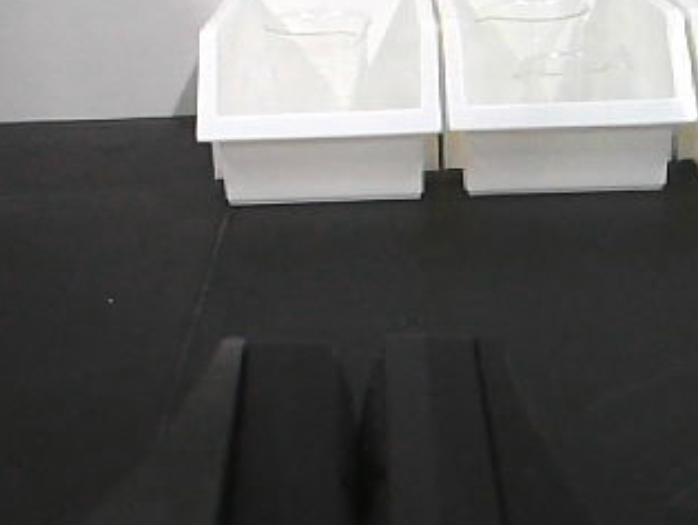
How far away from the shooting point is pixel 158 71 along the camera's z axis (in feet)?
2.904

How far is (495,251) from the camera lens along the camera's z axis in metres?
0.629

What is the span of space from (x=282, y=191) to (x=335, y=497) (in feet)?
2.024

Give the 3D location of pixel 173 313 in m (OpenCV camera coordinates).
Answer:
(-0.092, 0.026, 0.580)

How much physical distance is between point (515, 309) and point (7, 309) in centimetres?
26.9

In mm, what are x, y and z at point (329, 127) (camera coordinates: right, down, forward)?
(-12, -83, 669)

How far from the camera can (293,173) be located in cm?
69.8

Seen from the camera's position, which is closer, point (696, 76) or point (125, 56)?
point (696, 76)

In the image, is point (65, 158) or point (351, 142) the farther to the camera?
point (65, 158)

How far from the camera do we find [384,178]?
0.699m

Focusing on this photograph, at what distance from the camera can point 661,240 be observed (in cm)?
63.4

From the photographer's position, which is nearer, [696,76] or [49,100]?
[696,76]

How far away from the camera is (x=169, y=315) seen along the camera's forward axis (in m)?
0.581

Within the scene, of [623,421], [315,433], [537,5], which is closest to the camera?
[315,433]

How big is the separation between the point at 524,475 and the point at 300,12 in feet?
2.556

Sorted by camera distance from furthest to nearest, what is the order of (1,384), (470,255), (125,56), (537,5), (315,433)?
(125,56) → (537,5) → (470,255) → (1,384) → (315,433)

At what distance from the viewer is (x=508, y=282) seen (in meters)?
0.593

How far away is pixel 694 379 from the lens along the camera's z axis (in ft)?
1.630

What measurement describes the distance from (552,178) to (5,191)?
373mm

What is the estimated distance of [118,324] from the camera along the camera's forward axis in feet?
1.879

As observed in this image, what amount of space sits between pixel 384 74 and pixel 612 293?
27.1 cm

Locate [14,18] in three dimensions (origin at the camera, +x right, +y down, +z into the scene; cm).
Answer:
(-26.9, -19.6, 86.7)
